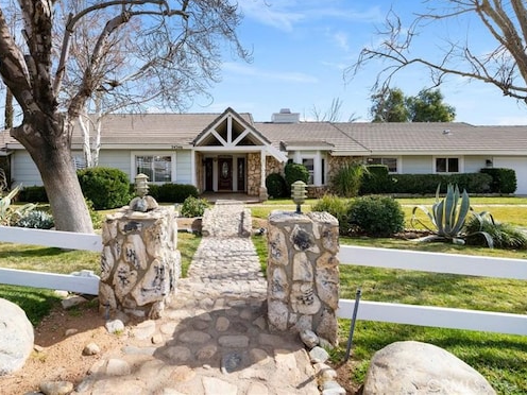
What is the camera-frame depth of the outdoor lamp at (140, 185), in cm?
432.8
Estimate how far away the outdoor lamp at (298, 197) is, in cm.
398.6
